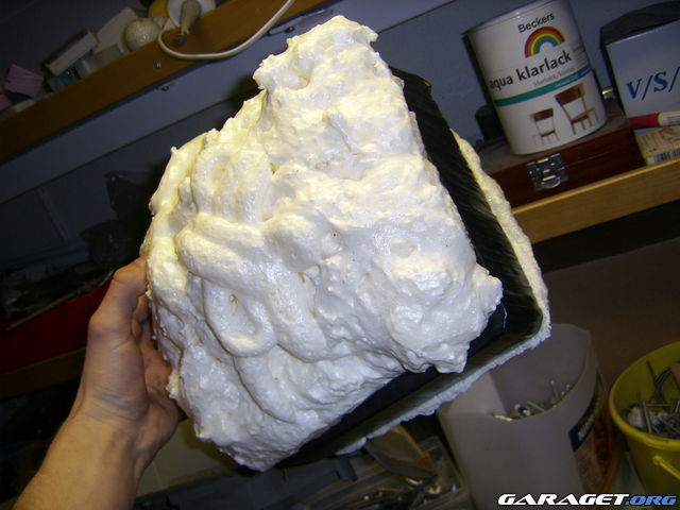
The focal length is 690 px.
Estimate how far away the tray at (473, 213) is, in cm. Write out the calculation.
Opposite edges: (408, 70), (298, 466)
True size ≈ 27.8 cm
Apparent size = √((408 − 298)² + (466 − 70)²) = 411 px
Depth = focal length × true size ÷ apparent size = 690 × 27.8 ÷ 411 = 46.7 cm
